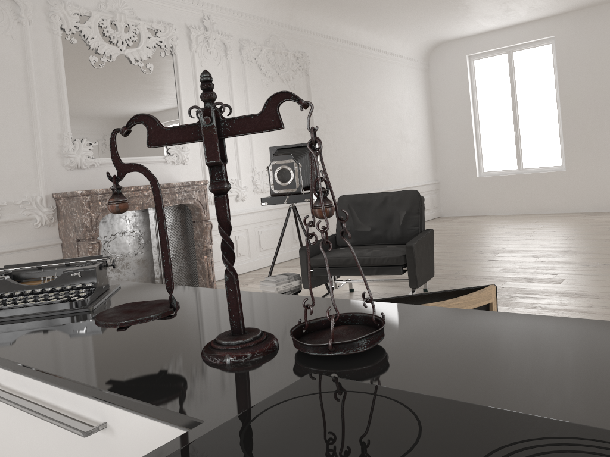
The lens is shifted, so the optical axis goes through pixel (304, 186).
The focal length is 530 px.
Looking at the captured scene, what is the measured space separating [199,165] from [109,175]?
18.1 ft

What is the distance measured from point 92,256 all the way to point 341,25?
793 cm

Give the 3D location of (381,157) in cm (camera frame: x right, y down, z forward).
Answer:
(144, -55, 989)

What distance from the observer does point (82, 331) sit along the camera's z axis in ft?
3.72

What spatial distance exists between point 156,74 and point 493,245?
490 centimetres

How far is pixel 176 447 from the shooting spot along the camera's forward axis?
58 cm

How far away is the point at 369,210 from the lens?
16.3 ft

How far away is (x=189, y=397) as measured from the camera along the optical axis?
0.72 m

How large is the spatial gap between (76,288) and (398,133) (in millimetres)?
9465

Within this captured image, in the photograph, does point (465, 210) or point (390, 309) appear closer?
point (390, 309)

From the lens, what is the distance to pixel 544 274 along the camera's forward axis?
5161 mm

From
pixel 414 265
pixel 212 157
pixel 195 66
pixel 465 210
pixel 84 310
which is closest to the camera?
pixel 212 157

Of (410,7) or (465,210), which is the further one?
(465,210)

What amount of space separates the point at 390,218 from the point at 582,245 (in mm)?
3210

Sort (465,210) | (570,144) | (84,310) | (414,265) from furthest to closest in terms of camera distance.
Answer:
1. (465,210)
2. (570,144)
3. (414,265)
4. (84,310)

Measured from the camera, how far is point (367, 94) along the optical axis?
9.62 m

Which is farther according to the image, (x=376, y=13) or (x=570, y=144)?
(x=570, y=144)

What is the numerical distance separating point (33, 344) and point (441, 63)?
37.8 feet

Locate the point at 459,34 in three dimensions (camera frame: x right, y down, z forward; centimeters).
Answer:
(319, -315, 1088)

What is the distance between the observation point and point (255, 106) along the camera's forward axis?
7.23 m

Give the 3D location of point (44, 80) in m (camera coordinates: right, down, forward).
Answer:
(-2.44, -1.00, 4.95)

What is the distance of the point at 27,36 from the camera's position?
15.8ft

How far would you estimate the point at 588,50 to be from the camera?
32.3 ft
